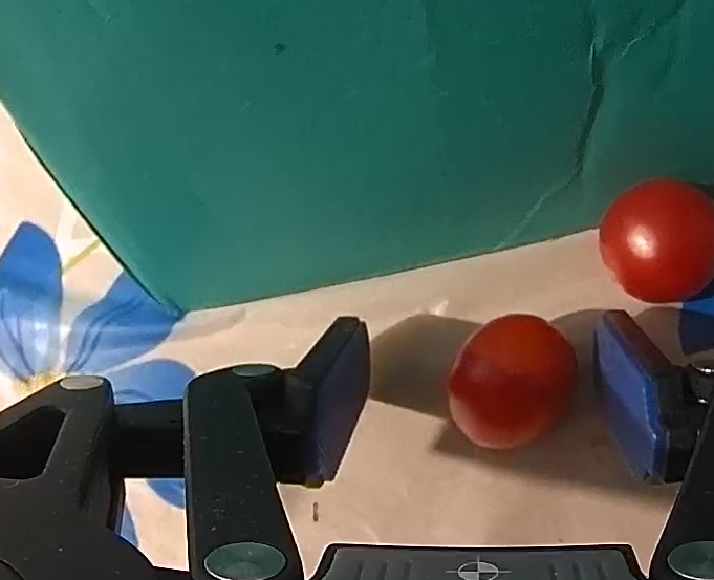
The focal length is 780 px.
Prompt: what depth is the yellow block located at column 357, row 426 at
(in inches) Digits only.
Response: No yellow block in this image.

